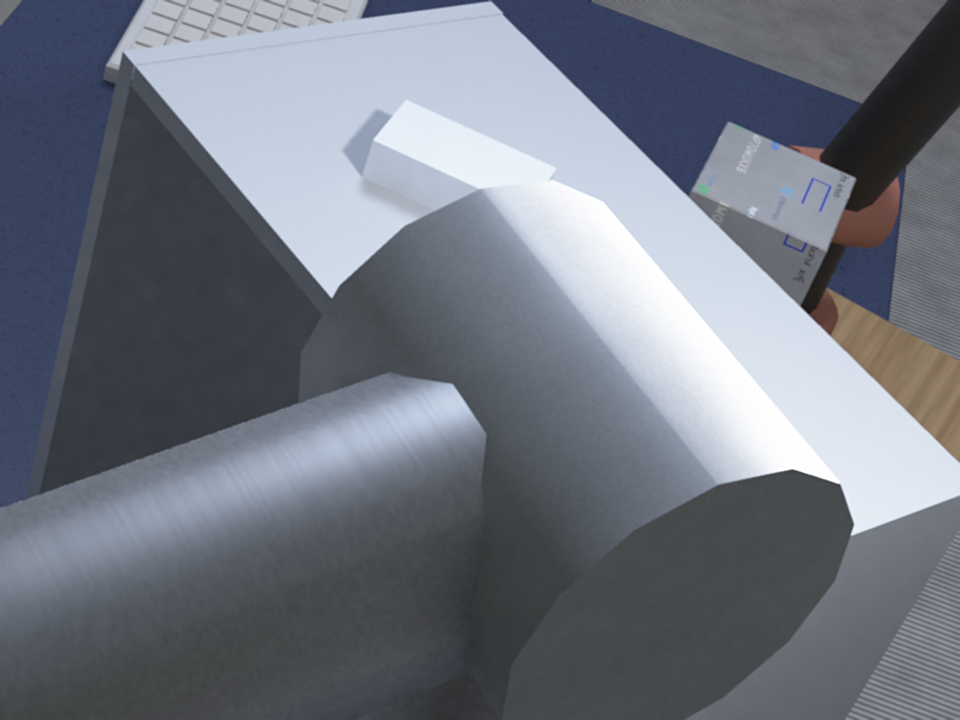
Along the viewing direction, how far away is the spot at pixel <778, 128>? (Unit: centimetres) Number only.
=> 149.9
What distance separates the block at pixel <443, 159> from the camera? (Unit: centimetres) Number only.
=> 83.9
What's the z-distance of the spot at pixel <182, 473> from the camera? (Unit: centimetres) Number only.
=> 34.4
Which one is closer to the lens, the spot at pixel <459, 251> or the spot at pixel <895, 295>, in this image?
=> spot at pixel <459, 251>
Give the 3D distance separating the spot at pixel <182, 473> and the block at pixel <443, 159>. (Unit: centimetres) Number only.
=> 50.5
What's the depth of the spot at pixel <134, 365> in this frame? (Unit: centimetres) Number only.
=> 98.5
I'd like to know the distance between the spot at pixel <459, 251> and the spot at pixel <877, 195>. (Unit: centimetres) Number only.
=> 87.0
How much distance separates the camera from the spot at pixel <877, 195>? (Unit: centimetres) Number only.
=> 121.0
